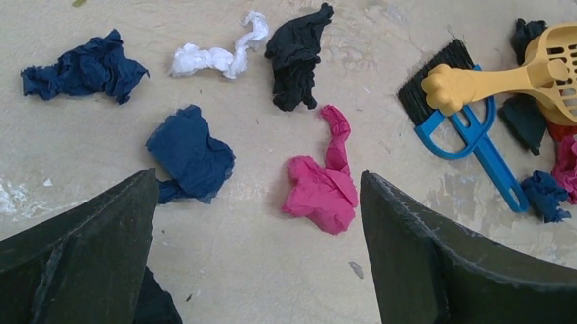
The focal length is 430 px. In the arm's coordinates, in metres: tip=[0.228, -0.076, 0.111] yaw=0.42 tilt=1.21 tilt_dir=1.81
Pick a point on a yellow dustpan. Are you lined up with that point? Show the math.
Yellow dustpan: at (563, 75)
Going straight down, the gripper lands at: (179, 206)
Offset right in the picture ≈ 0.345 m
Offset up in the picture ≈ 0.136 m
Picture right, in the arm's axes = (cos(yaw), sin(yaw)) = (cos(0.42), sin(0.42)) = (0.913, 0.408)
Picture up, in the arm's axes = (-sin(yaw), cos(yaw)) = (-0.408, 0.913)
Move = offset right × picture right + offset up × picture up = 0.345 × (0.913, 0.408) + 0.136 × (-0.408, 0.913) = (0.259, 0.265) m
New position = tip + move = (0.228, -0.076) + (0.259, 0.265) = (0.487, 0.189) m
Length of the move = √(0.259² + 0.265²) = 0.371 m
Lined up (within 0.02 m)? 0.371 ≥ 0.02, so no
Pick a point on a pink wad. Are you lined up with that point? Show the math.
Pink wad: at (322, 200)
Going straight down, the gripper lands at: (179, 206)
Offset right in the picture ≈ 0.084 m
Offset up in the picture ≈ 0.006 m
Picture right, in the arm's axes = (cos(yaw), sin(yaw)) = (cos(0.42), sin(0.42)) = (0.913, 0.408)
Picture up, in the arm's axes = (-sin(yaw), cos(yaw)) = (-0.408, 0.913)
Move = offset right × picture right + offset up × picture up = 0.084 × (0.913, 0.408) + 0.006 × (-0.408, 0.913) = (0.074, 0.040) m
New position = tip + move = (0.228, -0.076) + (0.074, 0.040) = (0.302, -0.036) m
Length of the move = √(0.074² + 0.040²) = 0.084 m
Lined up (within 0.02 m)? 0.084 ≥ 0.02, so no
